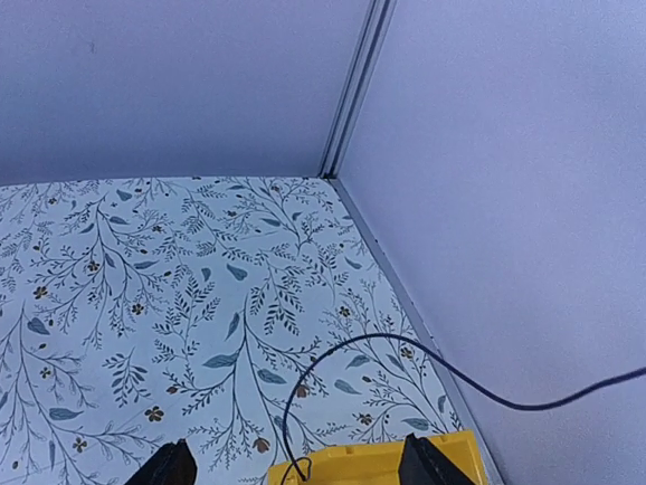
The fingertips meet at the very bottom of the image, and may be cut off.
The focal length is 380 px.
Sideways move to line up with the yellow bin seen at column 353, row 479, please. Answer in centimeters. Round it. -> right: 6 centimeters
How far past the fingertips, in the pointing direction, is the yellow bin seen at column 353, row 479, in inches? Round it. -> approx. 5 inches
